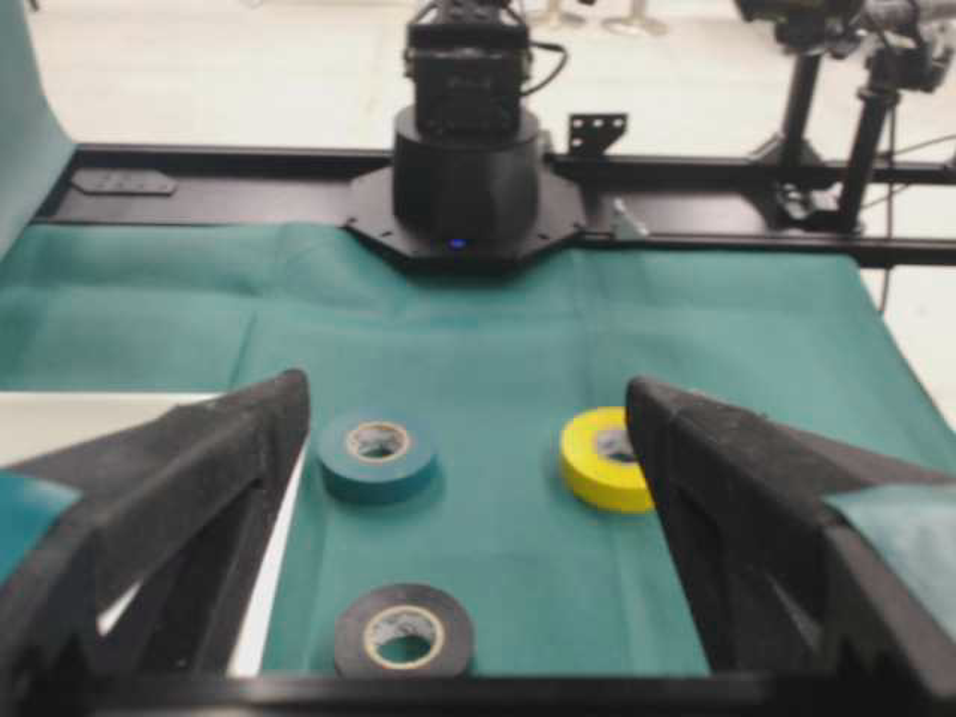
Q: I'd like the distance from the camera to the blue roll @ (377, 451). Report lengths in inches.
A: It's roughly 23.0 inches from the lens.
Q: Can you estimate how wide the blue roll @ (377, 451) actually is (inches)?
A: Roughly 2.6 inches.
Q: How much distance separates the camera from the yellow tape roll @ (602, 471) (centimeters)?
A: 55.8 centimeters.
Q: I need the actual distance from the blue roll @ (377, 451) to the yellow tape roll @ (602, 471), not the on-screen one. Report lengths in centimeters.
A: Around 13.8 centimeters, point to point.
